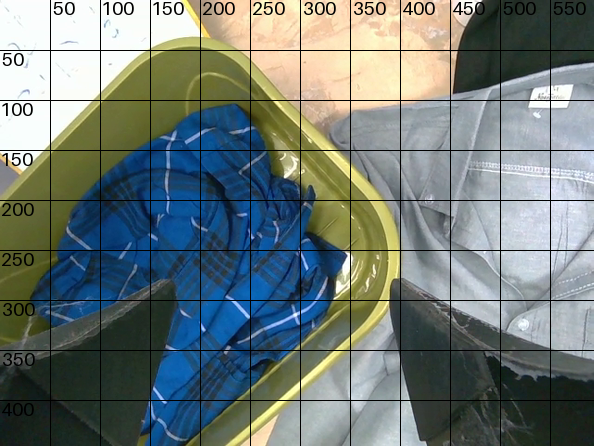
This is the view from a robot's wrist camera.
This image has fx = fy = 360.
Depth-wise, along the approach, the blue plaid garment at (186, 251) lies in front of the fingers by 6 inches.
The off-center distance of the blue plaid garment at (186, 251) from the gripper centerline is 4 inches left.
